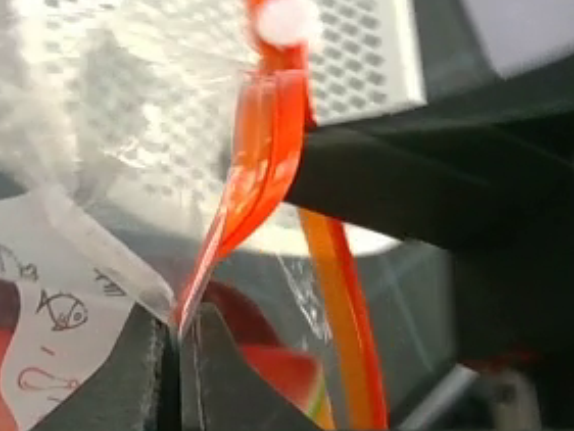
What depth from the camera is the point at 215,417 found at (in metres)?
0.088

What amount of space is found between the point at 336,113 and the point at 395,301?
0.137 m

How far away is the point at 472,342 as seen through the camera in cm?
22.1

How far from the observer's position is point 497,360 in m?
0.214

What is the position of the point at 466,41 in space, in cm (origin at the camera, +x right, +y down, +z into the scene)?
(14.6, -14.3, 68.3)

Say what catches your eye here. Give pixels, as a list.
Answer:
- red-orange zipper strip (260, 168)

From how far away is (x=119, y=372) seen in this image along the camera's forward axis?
0.103 metres

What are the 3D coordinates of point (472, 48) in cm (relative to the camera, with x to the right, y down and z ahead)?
(15.2, -13.9, 68.9)

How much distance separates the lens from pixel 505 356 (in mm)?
211

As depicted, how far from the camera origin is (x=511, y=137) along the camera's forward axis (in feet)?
0.641

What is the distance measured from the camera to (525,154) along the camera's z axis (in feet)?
0.656

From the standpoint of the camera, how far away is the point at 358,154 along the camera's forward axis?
0.197 metres

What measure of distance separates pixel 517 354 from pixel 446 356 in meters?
0.352
